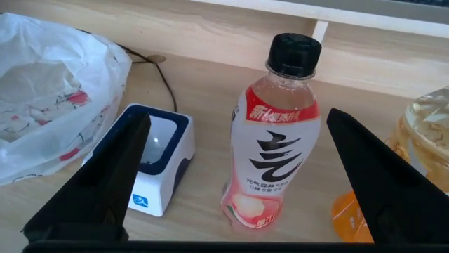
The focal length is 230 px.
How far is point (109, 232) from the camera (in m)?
0.062
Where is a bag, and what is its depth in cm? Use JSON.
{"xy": [64, 67], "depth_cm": 44.3}
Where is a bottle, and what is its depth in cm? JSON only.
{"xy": [276, 121], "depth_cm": 13.8}
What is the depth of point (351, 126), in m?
0.106
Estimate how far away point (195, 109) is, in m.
0.423
